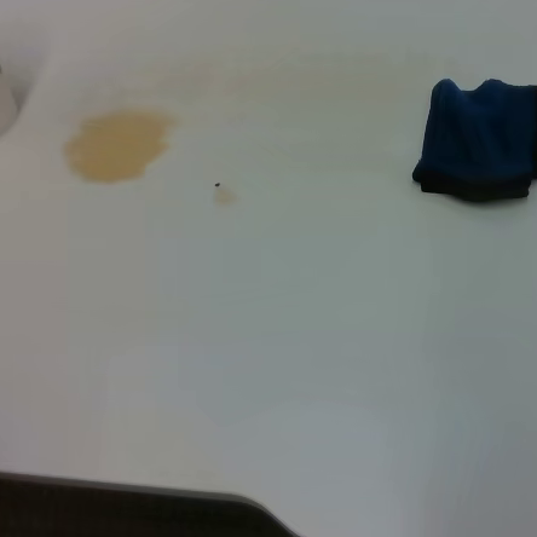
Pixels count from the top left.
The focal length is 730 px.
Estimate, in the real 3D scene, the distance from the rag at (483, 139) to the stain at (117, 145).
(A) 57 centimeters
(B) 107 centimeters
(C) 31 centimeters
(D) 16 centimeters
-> C
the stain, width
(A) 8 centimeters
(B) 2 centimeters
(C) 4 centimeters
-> A
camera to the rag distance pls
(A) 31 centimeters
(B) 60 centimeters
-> B
